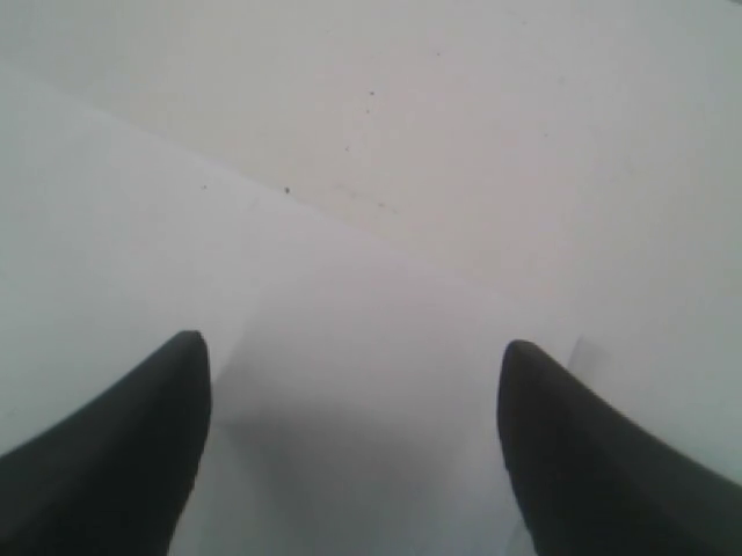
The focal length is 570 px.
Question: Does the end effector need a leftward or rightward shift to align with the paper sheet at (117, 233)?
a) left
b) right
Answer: a

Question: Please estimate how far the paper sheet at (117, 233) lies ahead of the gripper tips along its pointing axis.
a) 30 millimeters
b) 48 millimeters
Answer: b

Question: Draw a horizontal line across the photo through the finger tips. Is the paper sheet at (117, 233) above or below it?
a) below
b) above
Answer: b

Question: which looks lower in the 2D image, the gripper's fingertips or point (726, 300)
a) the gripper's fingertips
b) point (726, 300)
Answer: a

